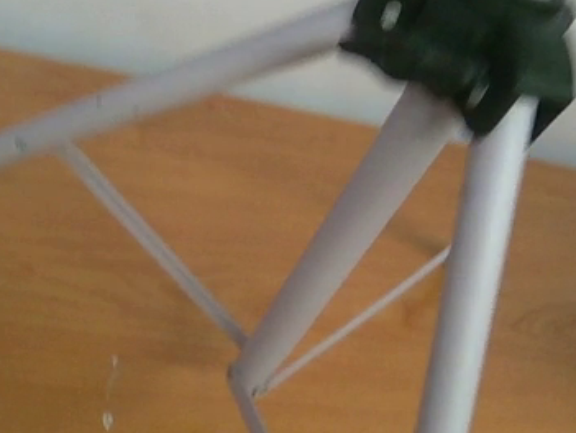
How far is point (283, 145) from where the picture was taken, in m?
I'd estimate 0.508 m.
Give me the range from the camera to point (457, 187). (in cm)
Approximately 55.8 cm.
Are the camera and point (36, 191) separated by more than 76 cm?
no
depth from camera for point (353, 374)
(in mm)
Around 387 mm.
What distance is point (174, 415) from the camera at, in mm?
Somewhere near 323 mm.
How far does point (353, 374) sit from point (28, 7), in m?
Roughly 0.340 m.
